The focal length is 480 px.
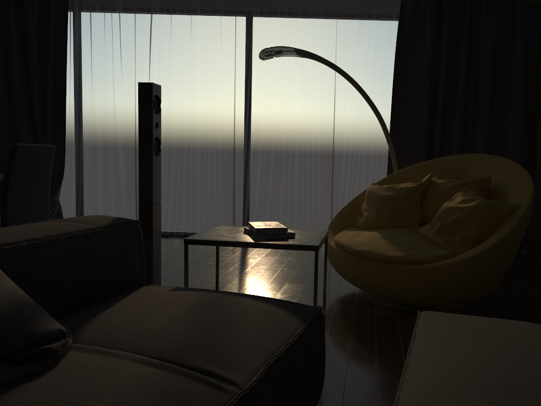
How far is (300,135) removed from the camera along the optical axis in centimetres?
530

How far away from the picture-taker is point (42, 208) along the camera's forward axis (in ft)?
10.5

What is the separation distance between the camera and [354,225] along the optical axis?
12.0ft

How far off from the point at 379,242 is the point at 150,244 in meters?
1.40

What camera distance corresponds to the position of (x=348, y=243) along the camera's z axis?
10.3ft

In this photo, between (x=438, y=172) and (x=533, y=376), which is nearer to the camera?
(x=533, y=376)

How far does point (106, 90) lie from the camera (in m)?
5.45

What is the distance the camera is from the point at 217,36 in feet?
17.2

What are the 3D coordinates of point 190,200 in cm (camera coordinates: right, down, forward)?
(-89, -3, 548)

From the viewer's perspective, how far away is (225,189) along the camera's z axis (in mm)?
5436

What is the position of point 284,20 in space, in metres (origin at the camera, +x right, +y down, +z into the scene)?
(0.15, -1.97, 5.16)

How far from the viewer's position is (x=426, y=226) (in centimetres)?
305

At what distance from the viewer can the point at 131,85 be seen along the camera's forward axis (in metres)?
5.42

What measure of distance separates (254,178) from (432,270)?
3.03 metres

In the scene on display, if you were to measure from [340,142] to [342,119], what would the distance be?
252 millimetres

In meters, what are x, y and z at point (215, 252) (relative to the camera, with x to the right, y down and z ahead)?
(-0.53, 0.47, 4.67)

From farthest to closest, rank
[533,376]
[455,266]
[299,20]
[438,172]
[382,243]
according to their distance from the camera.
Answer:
[299,20] > [438,172] > [382,243] > [455,266] > [533,376]

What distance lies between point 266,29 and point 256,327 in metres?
4.37

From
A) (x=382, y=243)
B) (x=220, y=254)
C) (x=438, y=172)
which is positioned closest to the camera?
(x=382, y=243)

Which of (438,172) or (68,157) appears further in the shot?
(68,157)

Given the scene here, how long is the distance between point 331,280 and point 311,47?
2.75m

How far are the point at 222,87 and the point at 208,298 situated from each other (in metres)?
3.94

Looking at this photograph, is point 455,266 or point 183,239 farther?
point 183,239
